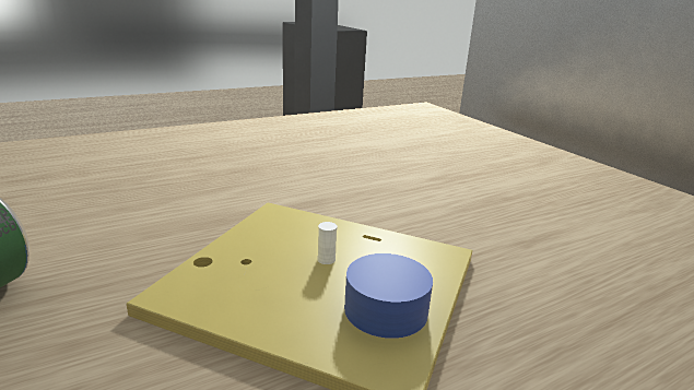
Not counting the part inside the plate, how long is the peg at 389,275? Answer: 2.4cm
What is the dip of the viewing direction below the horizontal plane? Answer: 24°
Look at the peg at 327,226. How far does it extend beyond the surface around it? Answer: 2.6cm
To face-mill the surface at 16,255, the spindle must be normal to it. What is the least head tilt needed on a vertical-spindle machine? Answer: 83°
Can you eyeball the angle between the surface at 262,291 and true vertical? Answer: 90°
